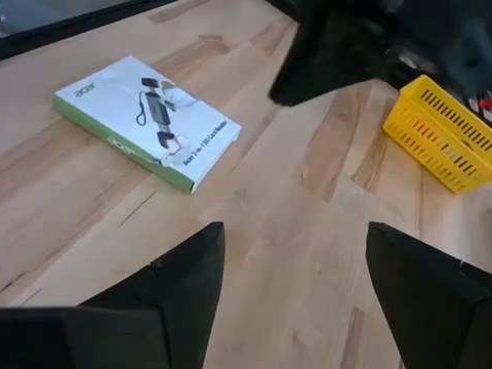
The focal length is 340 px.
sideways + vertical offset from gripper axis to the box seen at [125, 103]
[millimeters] Left by 119mm; up by 25mm.
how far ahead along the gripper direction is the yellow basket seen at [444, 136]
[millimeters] 280mm.
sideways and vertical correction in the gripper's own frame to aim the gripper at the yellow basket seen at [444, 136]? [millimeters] Right by 188mm; down by 28mm.
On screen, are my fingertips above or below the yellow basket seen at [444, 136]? Below.
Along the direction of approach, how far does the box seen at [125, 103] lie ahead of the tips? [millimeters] 155mm.
